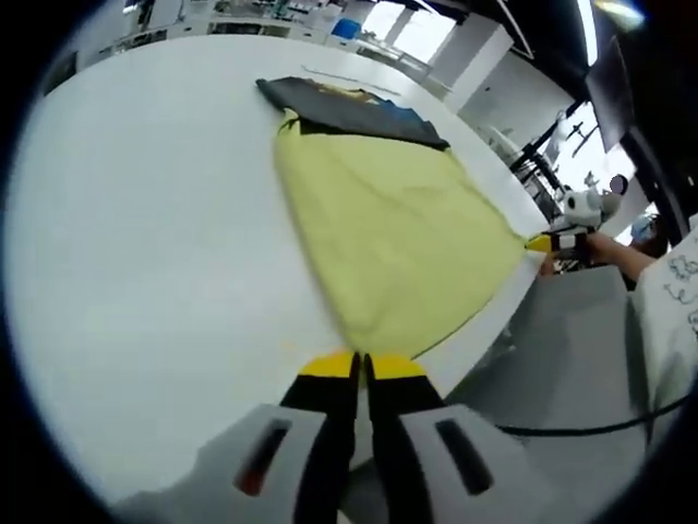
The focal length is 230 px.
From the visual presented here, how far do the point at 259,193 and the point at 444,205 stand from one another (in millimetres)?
209

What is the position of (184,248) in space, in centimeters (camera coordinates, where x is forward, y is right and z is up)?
(11.3, -10.8, 0.5)

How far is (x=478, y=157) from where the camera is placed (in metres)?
0.511

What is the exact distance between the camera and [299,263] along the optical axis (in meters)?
0.144

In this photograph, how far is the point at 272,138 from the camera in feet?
0.654

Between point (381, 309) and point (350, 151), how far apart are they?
0.577 feet

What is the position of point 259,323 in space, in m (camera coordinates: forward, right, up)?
(0.114, -0.055, -0.037)

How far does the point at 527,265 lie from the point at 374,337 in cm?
32.6

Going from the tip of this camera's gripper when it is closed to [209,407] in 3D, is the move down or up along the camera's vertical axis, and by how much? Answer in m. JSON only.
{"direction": "down", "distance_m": 0.025}

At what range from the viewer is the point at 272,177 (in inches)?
6.73

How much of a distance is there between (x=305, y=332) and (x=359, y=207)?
110mm

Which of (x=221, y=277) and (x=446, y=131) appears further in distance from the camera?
(x=446, y=131)

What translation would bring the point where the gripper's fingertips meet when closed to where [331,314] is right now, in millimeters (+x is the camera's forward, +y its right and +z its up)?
(11, -14, 15)

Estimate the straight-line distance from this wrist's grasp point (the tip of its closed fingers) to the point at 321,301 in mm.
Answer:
33

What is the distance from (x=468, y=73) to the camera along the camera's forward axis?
9.317ft

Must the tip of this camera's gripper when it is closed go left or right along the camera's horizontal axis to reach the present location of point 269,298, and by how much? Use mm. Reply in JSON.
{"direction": "left", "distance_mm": 49}

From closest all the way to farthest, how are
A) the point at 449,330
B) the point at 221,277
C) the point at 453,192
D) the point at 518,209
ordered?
the point at 221,277 → the point at 449,330 → the point at 453,192 → the point at 518,209

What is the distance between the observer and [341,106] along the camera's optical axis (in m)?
0.295

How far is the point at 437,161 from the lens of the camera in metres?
0.334

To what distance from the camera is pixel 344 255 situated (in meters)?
0.155

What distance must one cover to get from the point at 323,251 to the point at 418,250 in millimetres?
87

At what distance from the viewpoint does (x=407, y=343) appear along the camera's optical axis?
0.479 ft

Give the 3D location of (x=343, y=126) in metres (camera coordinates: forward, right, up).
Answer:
(0.254, -0.020, 0.163)

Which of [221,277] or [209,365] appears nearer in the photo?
[209,365]

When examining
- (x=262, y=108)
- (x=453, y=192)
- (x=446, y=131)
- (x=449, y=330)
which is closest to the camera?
(x=449, y=330)

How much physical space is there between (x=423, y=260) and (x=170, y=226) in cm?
19.8

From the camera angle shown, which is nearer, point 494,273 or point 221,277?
point 221,277
